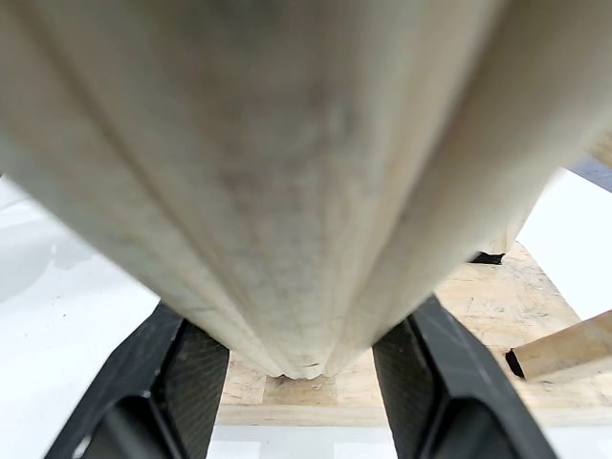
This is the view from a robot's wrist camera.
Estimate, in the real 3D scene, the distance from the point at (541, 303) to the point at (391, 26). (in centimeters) approx. 22.6 centimeters
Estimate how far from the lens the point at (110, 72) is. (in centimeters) approx. 3.3 centimeters
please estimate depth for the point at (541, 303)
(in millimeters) approx. 190 millimeters
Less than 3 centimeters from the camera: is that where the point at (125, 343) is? no
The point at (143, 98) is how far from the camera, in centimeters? approx. 3.5 centimeters
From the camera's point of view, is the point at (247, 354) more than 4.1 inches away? no
